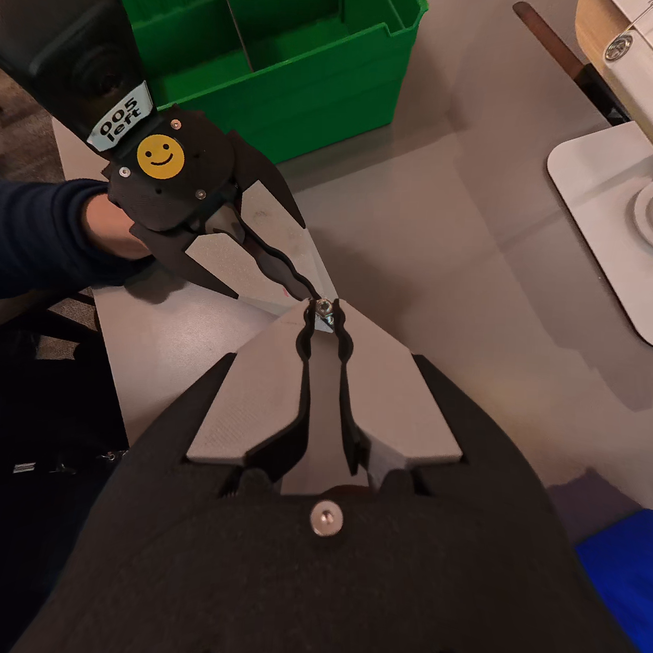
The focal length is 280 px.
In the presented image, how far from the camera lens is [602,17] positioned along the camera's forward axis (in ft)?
0.609

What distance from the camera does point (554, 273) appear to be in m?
0.266

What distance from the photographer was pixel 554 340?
253 mm

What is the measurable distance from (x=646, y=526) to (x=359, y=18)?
0.540m

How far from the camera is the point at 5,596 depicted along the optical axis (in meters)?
0.246

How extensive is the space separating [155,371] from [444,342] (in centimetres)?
28.7

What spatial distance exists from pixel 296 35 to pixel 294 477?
51.8cm

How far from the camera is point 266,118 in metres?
0.260

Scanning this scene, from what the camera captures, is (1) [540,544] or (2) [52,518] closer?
(1) [540,544]

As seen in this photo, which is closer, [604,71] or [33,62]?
[33,62]

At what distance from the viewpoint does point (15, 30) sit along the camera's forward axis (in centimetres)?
8.0

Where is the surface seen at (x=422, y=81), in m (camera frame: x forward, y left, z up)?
(0.327, -0.112, 0.287)

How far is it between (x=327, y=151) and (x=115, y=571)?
0.366m

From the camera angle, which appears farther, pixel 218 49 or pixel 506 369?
pixel 218 49

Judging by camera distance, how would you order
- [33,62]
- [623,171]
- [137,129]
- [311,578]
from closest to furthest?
[311,578] → [33,62] → [137,129] → [623,171]

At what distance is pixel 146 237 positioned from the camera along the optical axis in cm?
16.2

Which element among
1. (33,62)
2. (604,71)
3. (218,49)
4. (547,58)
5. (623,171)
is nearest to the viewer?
(33,62)

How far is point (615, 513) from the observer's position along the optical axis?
221 millimetres

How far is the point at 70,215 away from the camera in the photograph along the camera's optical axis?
240 millimetres

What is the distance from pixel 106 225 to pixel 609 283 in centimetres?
45.5

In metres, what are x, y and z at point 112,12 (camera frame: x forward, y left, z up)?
(0.090, 0.070, 0.102)

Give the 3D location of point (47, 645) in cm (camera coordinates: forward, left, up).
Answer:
(3.9, 3.9, -4.5)

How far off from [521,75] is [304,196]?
282 mm
